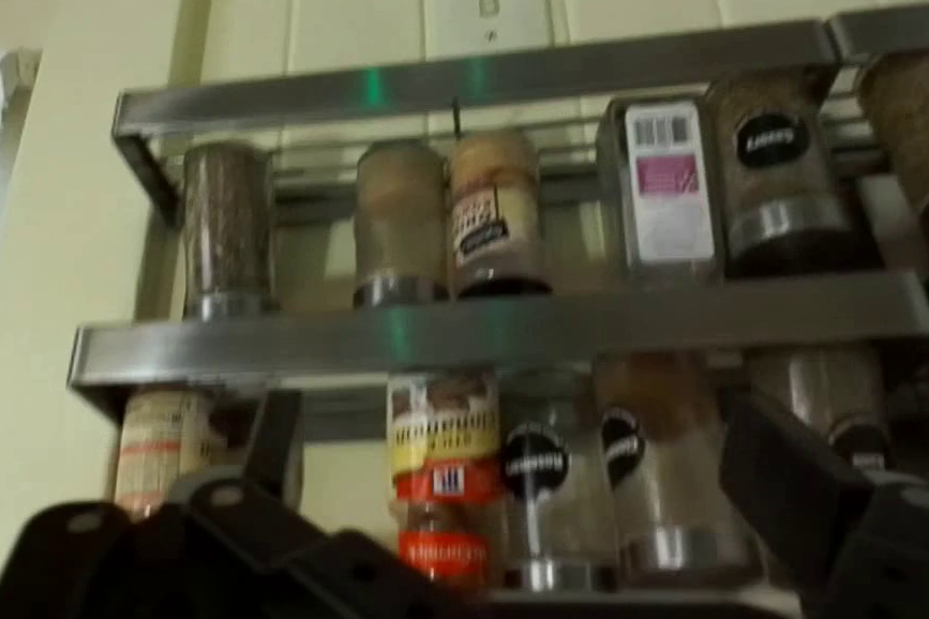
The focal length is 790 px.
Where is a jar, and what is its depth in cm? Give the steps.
Pixel: (497, 262)
Edges: (451, 217), (538, 210)
Size in pixels = sqrt((538 - 451)**2 + (217 - 210)**2) = 87 px
Actual size ~ 3.7 cm
Depth = focal length * actual size / size in pixels = 790 * 3.7 / 87 = 33.6 cm
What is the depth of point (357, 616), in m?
0.08
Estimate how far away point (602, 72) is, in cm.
32.2
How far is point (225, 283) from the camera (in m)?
0.34
